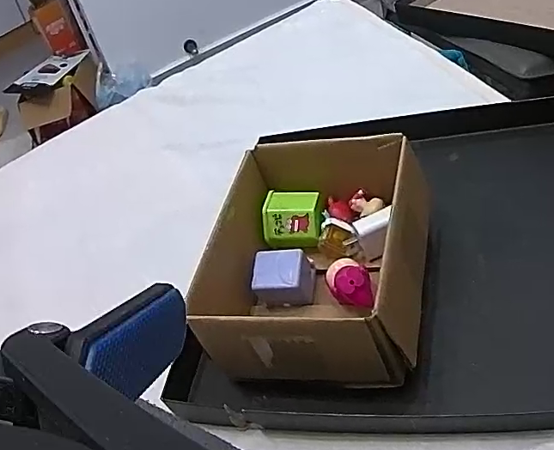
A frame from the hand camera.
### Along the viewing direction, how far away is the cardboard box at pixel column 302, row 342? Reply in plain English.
The depth is 45.5 cm.

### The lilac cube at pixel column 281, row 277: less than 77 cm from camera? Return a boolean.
true

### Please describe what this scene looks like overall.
An open cardboard box holding small colourful toy-like items sits partly on a black tray, on a white surface. A black gripper with a blue pad reaches in from the lower left. In the background there is another open carton with some clutter around it.

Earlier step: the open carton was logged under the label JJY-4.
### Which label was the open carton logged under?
The open carton was logged under the label JJY-4.

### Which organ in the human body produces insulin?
The pancreas.

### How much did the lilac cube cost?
The photo can't tell me that.

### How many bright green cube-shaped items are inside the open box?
One.

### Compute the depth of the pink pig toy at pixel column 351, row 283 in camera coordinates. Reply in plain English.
Depth: 50.6 cm.

